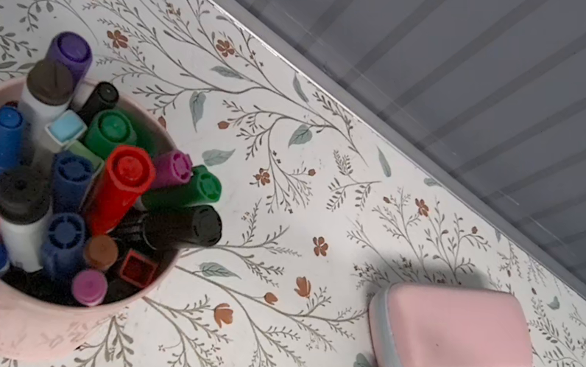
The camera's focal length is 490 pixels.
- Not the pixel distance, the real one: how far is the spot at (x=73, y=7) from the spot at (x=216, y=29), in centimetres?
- Close to 11.6 cm.
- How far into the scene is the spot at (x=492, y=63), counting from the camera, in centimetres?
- I'd estimate 47.0 cm.
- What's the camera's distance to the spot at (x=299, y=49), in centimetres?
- Estimated at 50.3 cm.
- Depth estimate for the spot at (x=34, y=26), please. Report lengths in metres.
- It's about 0.325 m away.
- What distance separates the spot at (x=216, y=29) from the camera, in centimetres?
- Approximately 42.2 cm.
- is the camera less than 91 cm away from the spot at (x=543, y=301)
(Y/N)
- Y
